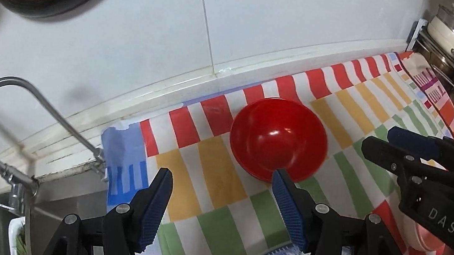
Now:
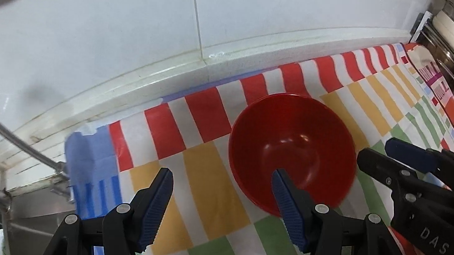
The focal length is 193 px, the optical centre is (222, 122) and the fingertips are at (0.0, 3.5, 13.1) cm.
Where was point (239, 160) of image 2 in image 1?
[239, 147]
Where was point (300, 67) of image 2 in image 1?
[292, 79]
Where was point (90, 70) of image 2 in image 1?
[128, 79]
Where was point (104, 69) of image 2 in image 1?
[138, 79]
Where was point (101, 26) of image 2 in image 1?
[137, 46]
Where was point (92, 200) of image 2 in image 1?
[121, 181]
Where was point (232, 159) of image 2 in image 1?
[233, 147]
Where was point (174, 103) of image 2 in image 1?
[192, 106]
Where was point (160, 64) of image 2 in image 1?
[181, 77]
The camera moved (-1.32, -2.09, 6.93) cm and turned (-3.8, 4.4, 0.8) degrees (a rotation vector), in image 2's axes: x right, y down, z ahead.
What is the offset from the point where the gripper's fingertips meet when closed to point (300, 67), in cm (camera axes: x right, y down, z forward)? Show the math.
Match in image 1: (292, 79)
Lens distortion: small
Corrected for the turn = (292, 79) rotated by (3.8, -4.4, -0.8) degrees = (276, 66)
Shift in x = 276 - 300 = -24 px
Pixels from centre = 276 - 222 = 54 px
Depth = (focal length * move right - pixels from centre * move ahead) / shift = (193 * (-1.32) - 54 * 6.93) / (-24) = (-254.76 - 374.22) / (-24) = -628.98 / (-24) = 26.2 cm
Right of the camera: about 11.6 cm
Down from the camera: about -8.1 cm
From the fingertips = (right, down, depth) - fingertips = (11.6, -8.1, 26.2) - (0.0, 3.5, 13.1) = (11.6, -11.6, 13.1) cm
Between the fingers? no
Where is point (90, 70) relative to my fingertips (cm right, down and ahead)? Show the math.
Match in image 1: (128, 79)
Lens distortion: too large to triangulate
Depth by eye: about 18.3 cm
Right of the camera: about -15.5 cm
Down from the camera: about -6.1 cm
From the fingertips = (right, down, depth) - fingertips = (-15.5, -6.1, 18.3) - (0.0, 3.5, 13.1) = (-15.5, -9.6, 5.2) cm
Between the fingers? no
